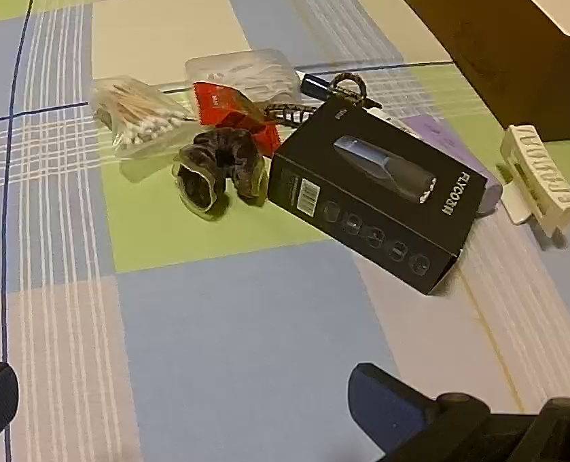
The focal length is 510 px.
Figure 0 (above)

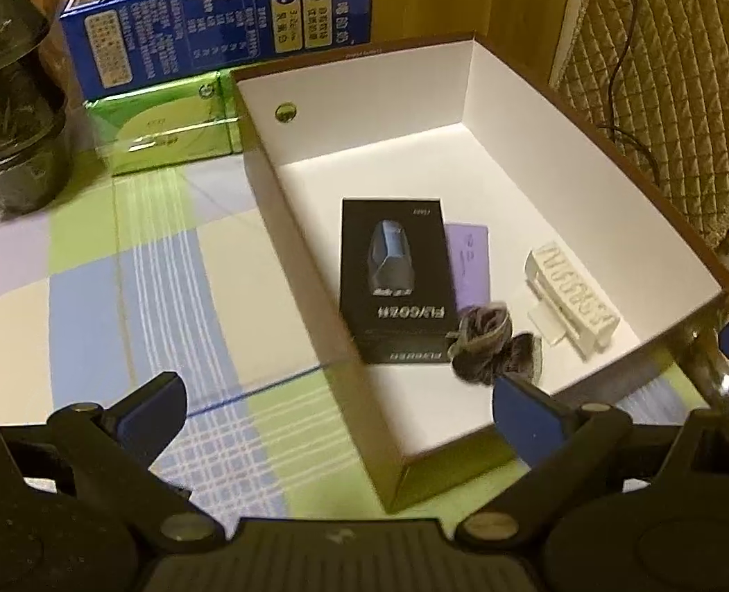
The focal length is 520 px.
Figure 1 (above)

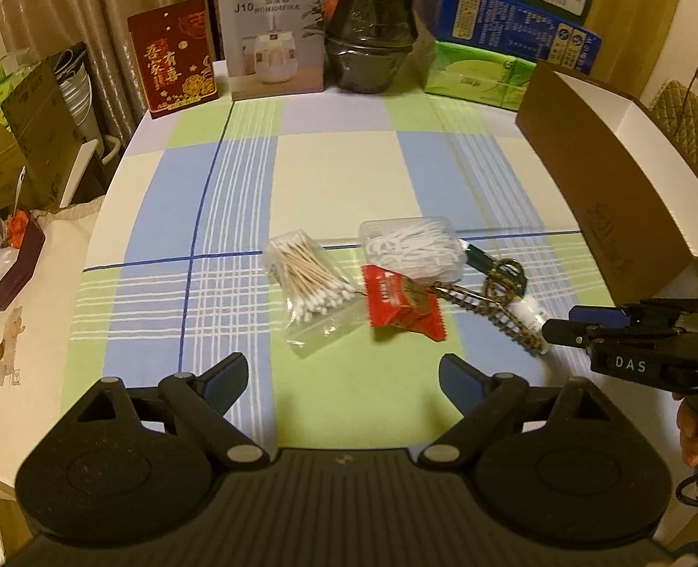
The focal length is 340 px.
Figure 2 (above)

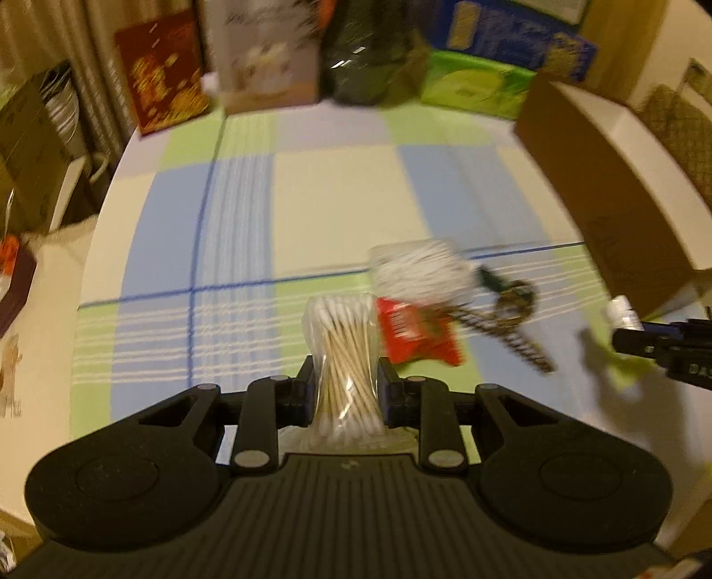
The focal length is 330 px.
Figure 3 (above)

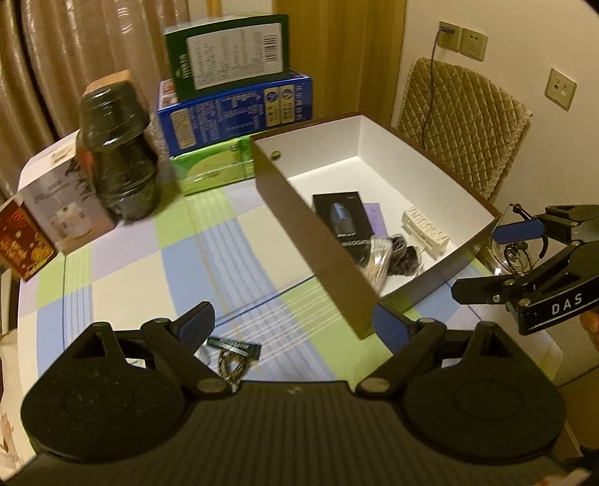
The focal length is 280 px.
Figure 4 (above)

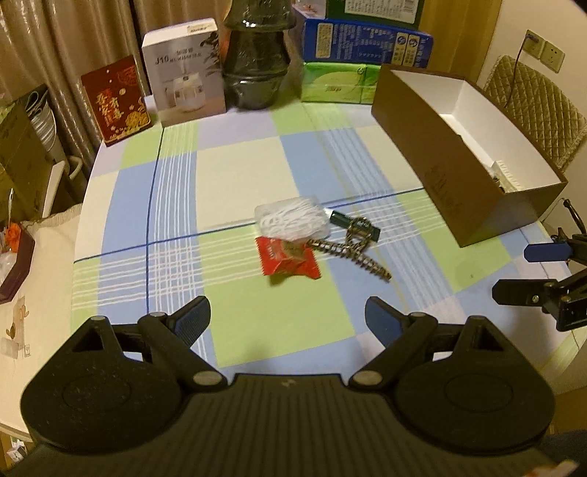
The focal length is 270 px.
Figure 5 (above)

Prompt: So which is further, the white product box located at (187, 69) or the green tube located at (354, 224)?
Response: white product box

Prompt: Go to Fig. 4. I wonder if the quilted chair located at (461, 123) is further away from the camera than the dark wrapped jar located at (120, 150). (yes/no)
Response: Yes.

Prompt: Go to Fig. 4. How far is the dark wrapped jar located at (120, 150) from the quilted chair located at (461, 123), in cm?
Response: 86.3

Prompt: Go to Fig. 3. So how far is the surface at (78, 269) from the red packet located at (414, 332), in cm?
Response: 73.2

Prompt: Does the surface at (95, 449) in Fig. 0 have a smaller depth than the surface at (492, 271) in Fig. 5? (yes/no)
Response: Yes.

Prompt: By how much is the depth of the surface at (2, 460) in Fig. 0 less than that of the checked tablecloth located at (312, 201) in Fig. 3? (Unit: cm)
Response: 10.5

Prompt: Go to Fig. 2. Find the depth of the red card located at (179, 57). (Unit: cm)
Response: 32.3

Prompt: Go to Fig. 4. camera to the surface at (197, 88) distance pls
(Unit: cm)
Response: 38.6

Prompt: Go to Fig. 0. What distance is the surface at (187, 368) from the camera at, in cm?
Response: 26.5

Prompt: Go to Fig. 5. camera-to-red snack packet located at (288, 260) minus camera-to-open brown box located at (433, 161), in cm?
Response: -7.8

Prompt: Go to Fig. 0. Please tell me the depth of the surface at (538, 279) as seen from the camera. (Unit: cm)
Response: 33.1

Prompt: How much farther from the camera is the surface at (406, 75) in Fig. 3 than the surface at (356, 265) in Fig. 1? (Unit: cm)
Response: 12.0

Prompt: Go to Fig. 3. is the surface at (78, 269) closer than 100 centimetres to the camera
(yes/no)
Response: Yes.

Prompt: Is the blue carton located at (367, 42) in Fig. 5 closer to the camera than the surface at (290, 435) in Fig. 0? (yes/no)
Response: No.

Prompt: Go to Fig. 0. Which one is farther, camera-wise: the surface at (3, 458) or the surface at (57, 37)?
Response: surface at (57, 37)

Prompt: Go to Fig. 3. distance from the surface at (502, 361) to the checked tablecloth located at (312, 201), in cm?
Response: 22.9

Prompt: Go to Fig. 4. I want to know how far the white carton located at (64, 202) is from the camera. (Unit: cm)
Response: 36.4

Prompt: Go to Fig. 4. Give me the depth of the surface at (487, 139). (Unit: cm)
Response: 61.8

